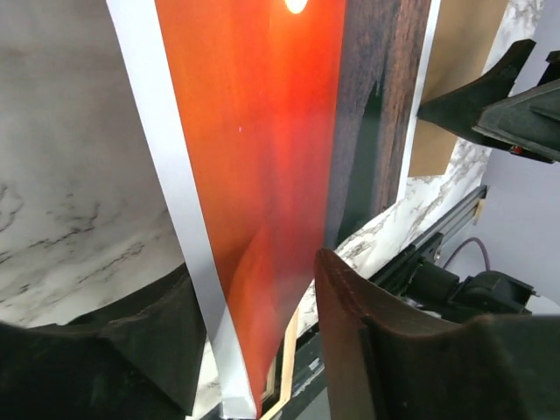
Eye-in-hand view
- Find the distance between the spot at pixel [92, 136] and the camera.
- About 13.1 centimeters.
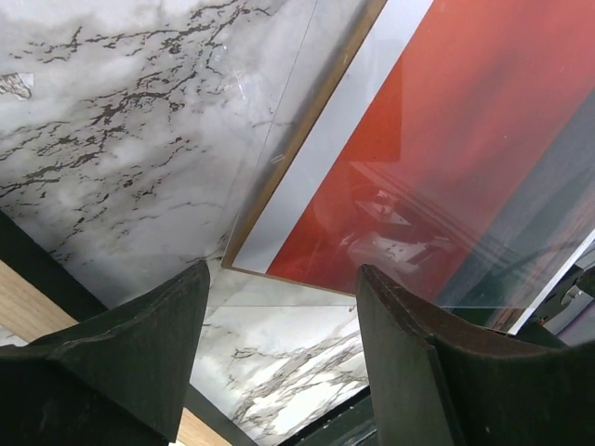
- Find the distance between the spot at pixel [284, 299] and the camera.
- About 18.6 centimeters.
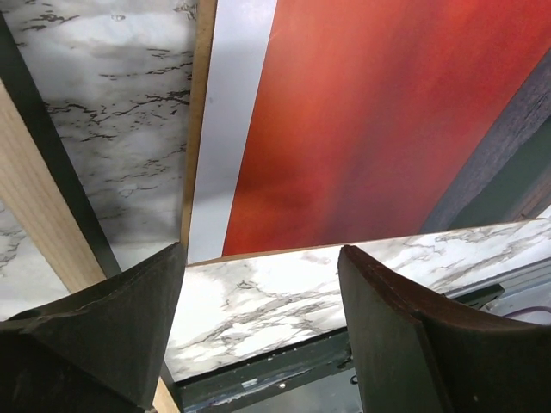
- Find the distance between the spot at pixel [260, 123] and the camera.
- About 12.5 centimeters.
